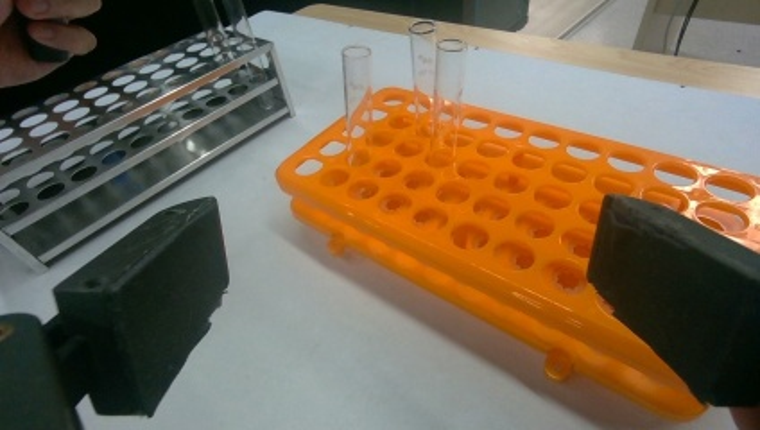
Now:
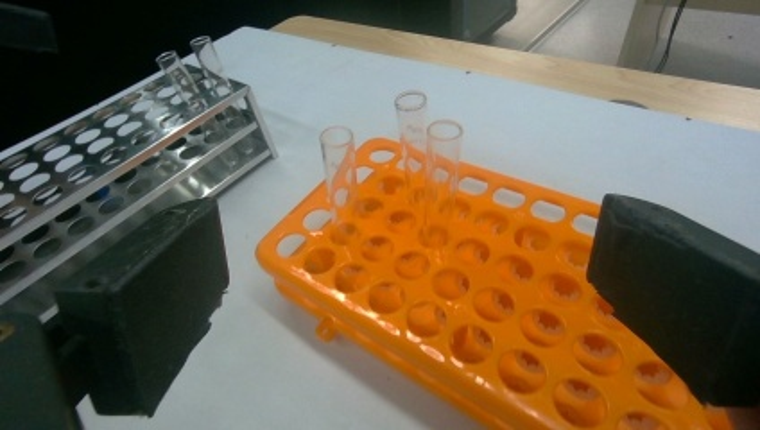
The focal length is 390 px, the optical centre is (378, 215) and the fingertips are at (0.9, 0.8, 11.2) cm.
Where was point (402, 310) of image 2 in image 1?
[407, 214]
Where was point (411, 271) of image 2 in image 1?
[417, 184]
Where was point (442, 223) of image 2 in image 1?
[446, 150]
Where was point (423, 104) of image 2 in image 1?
[432, 30]
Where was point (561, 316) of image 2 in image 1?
[552, 215]
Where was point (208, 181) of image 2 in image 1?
[224, 134]
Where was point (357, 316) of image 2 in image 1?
[367, 218]
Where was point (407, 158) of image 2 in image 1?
[417, 104]
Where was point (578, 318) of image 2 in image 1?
[566, 217]
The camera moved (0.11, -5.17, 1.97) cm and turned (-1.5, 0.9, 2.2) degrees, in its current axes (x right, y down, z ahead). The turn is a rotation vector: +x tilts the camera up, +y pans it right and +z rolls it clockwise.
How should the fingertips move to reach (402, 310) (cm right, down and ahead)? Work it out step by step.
In image 1: (407, 214)
Lens distortion: small
Without the rotation = (407, 214) rotated by (1.5, -0.9, -2.2) degrees = (401, 203)
Shift in y = 203 − 310 = -107 px
Pixels from centre = 203 − 215 = -12 px
Depth = (focal length × move down − pixels from centre × move ahead) ÷ shift = (390 × (-5.17) − (-12) × 1.97) ÷ (-107) = (-2016.3 − (-23.64)) ÷ (-107) = -1992.66 ÷ (-107) = 18.6 cm
Right of the camera = (x − centre x) × depth ÷ focal length = (402 − 378) × 18.6 ÷ 390 = 1.1 cm
Down from the camera = (y − centre y) × depth ÷ focal length = (310 − 215) × 18.6 ÷ 390 = 4.5 cm
From the fingertips = (right, down, depth) − fingertips = (1.1, 4.5, 18.6) − (0.9, 0.8, 11.2) = (0.2, 3.7, 7.4) cm
Between the fingers? no
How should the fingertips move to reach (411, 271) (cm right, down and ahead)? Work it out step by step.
In image 1: (417, 184)
Lens distortion: small
Without the rotation = (417, 184) rotated by (1.5, -0.9, -2.2) degrees = (409, 172)
Shift in y = 172 − 271 = -99 px
Pixels from centre = 172 − 215 = -43 px
Depth = (focal length × move down − pixels from centre × move ahead) ÷ shift = (390 × (-5.17) − (-43) × 1.97) ÷ (-99) = (-2016.3 − (-84.71)) ÷ (-99) = -1931.59 ÷ (-99) = 19.5 cm
Right of the camera = (x − centre x) × depth ÷ focal length = (411 − 378) × 19.5 ÷ 390 = 1.6 cm
Down from the camera = (y − centre y) × depth ÷ focal length = (271 − 215) × 19.5 ÷ 390 = 2.8 cm
From the fingertips = (right, down, depth) − fingertips = (1.6, 2.8, 19.5) − (0.9, 0.8, 11.2) = (0.7, 2.0, 8.3) cm
Between the fingers? no
